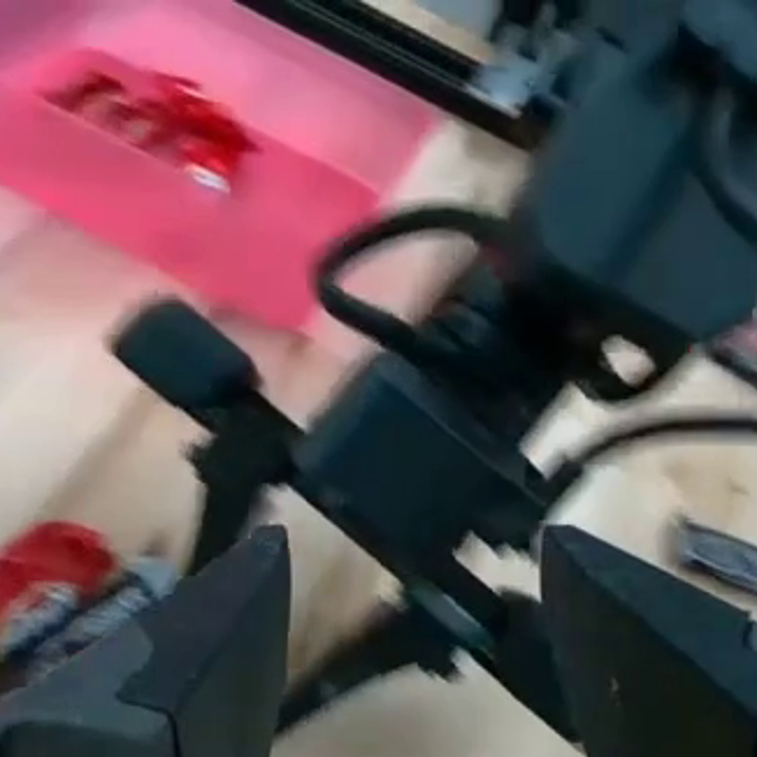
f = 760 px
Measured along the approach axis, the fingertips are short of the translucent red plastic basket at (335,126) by 430 millimetres.
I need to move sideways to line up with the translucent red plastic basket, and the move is 21 millimetres to the left.
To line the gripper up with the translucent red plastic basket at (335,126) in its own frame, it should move 21 millimetres to the left and 71 millimetres up.
